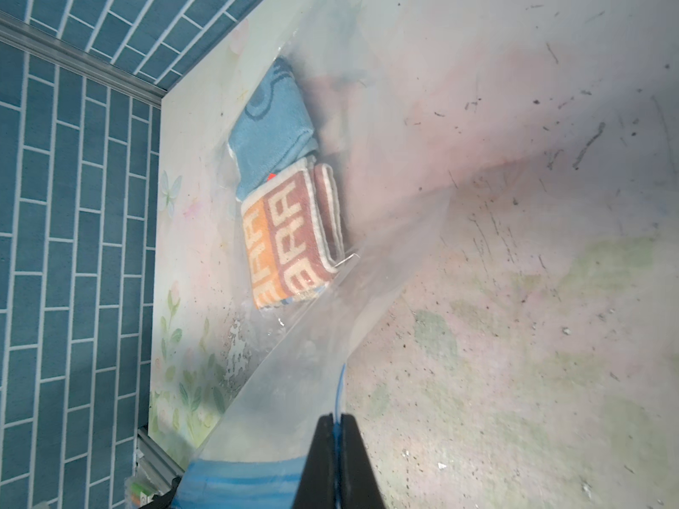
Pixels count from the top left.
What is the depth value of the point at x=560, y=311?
Approximately 0.194 m.
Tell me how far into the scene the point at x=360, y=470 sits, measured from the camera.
Its depth is about 0.068 m.
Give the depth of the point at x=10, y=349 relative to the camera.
The depth is 0.481 m.
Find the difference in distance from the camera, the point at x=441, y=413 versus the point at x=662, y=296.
That's about 0.066 m.
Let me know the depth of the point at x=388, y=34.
Roughly 0.293 m from the viewpoint.
